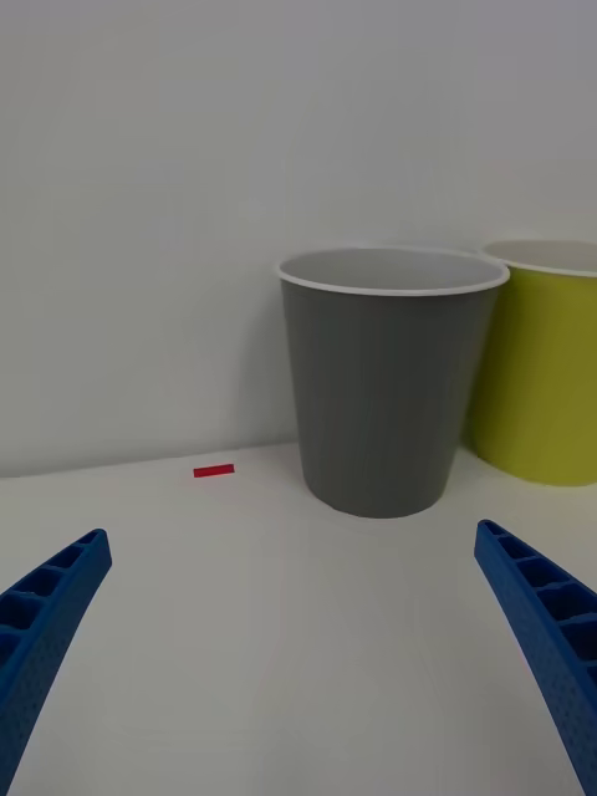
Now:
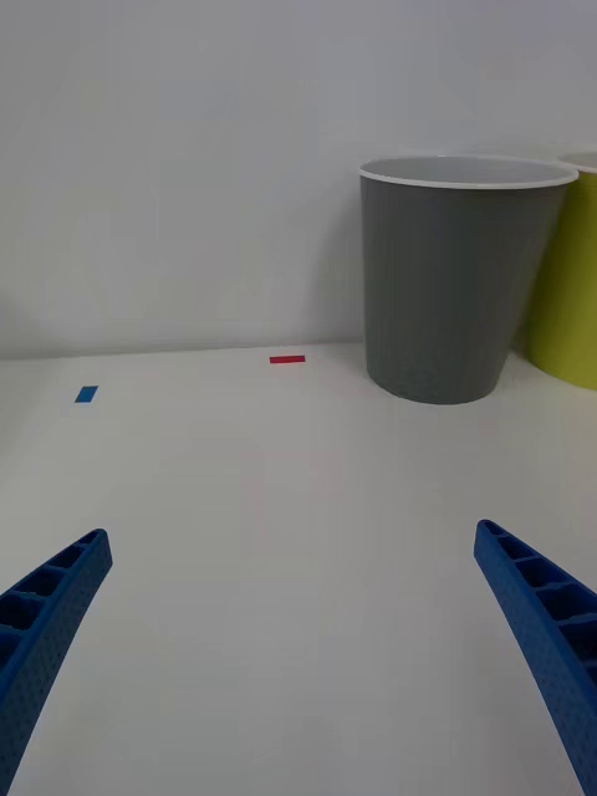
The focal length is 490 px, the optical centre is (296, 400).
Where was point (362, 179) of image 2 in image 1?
[283, 283]
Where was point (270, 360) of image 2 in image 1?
[194, 472]
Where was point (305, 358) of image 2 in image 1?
[234, 468]
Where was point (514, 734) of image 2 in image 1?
out of view
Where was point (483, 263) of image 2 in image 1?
[421, 369]
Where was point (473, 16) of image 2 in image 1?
[384, 117]
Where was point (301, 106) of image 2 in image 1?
[213, 203]
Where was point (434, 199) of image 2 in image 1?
[363, 306]
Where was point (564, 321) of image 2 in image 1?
[506, 414]
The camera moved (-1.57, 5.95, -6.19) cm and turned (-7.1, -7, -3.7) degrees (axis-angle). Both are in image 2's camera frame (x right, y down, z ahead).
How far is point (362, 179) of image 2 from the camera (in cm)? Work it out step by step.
Same point in image 1: (283, 283)
Lens distortion: small
Without the rotation = (283, 283) rotated by (7.1, 7, 3.7) degrees = (354, 217)
Disparity in y = 217 - 179 = 38 px
Pixels from centre = 217 - 400 = -183 px
Depth = (focal length * move down - pixels from centre * move ahead) / disparity = (490 * 5.95 - (-183) * (-6.19)) / 38 = (2915.5 - 1132.77) / 38 = 1782.73 / 38 = 46.9 cm
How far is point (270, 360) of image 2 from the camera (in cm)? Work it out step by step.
Same point in image 1: (194, 472)
Lens distortion: small
Without the rotation = (194, 472) rotated by (7.1, 7, 3.7) degrees = (254, 405)
Disparity in y = 405 - 360 = 45 px
Pixels from centre = 405 - 400 = 5 px
Depth = (focal length * move down - pixels from centre * move ahead) / disparity = (490 * 5.95 - 5 * (-6.19)) / 45 = (2915.5 - (-30.95)) / 45 = 2946.45 / 45 = 65.5 cm
